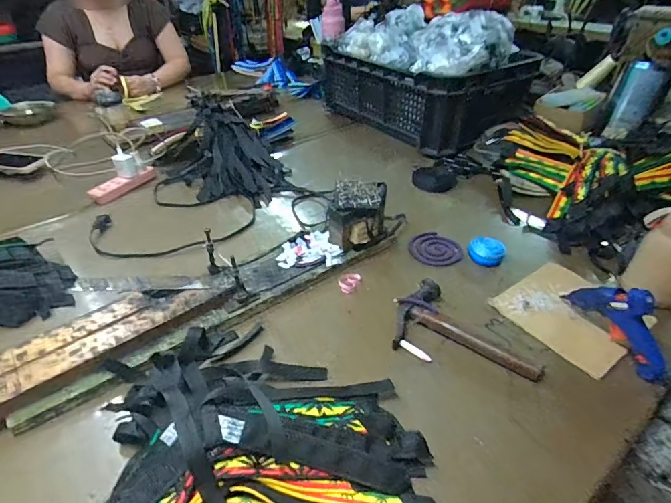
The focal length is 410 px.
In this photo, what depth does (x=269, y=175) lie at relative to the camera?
89.6 centimetres

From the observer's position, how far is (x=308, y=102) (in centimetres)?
155.9

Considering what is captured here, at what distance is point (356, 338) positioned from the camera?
1.775ft

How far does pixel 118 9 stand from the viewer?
156.8cm

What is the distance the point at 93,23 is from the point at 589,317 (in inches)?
73.44

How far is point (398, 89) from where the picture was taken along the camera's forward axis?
105.4 cm

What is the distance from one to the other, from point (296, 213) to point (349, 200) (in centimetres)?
20.3

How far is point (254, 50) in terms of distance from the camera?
2.339 metres

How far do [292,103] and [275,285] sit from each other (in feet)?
3.867

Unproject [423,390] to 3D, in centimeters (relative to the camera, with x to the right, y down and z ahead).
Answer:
(10.4, 16.4, 48.1)

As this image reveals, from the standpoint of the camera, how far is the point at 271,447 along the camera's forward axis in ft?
1.261

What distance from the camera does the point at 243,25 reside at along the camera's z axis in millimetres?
2210

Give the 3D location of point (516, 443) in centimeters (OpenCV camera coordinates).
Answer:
(19.4, 20.7, 44.1)

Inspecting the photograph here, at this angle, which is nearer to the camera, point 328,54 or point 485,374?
point 485,374

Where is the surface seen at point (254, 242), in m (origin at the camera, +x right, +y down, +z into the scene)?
(-0.144, -0.016, 0.714)

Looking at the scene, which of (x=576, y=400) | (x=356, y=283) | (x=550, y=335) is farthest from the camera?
(x=356, y=283)

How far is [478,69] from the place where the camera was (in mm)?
945

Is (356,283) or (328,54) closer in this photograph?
(356,283)

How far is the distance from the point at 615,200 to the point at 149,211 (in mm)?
851

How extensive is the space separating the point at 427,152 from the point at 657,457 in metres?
0.742

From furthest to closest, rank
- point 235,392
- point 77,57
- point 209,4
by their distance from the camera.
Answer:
point 209,4
point 77,57
point 235,392

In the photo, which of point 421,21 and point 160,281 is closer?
point 160,281

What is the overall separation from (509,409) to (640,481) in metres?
0.284
